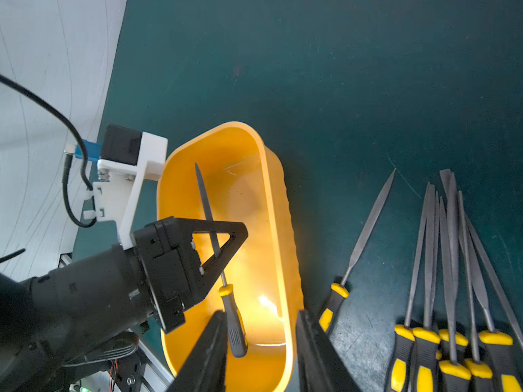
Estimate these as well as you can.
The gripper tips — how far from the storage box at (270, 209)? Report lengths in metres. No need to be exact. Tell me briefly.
0.12 m away.

